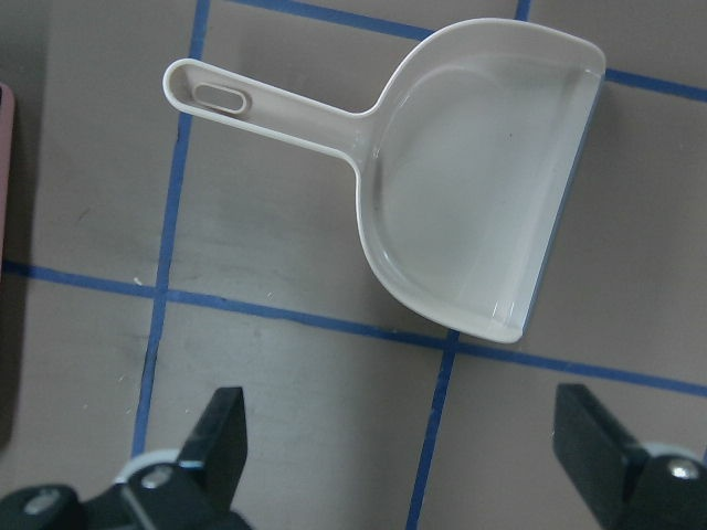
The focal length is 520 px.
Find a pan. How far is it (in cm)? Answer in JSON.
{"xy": [462, 154], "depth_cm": 40.6}
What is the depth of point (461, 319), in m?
0.395
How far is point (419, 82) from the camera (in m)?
0.400
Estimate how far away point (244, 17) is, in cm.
39.1
